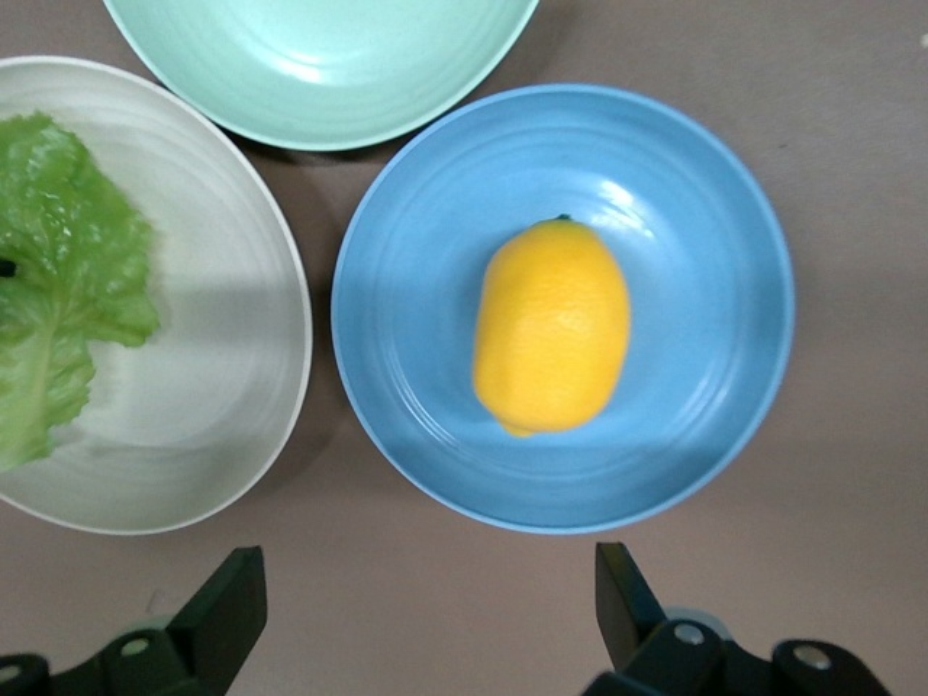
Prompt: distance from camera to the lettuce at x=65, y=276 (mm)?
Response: ~247mm

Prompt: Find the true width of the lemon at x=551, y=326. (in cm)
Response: ~5.7cm

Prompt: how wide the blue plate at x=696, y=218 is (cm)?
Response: ~19.5cm

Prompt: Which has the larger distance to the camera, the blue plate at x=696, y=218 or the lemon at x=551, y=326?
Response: the blue plate

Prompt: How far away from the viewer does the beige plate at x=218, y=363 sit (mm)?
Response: ~284mm

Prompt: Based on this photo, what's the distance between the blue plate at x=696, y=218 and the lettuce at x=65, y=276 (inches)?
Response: ~10.9in

